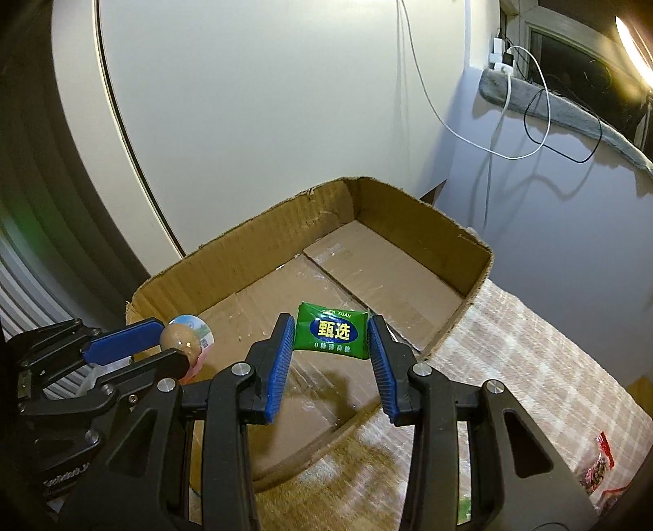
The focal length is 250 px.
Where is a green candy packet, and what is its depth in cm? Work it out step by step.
Location: (336, 331)
Edge pixels: (330, 353), (337, 308)
Apparent span = √((337 - 330)² + (353 - 308)²) = 46 px
True span ≈ 2.2 cm
Depth = focal length × true span / apparent span = 250 × 2.2 / 46 = 12.0 cm
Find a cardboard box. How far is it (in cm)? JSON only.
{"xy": [354, 244], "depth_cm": 26.2}
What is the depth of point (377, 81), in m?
0.273
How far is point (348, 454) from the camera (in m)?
0.133
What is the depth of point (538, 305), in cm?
52.6
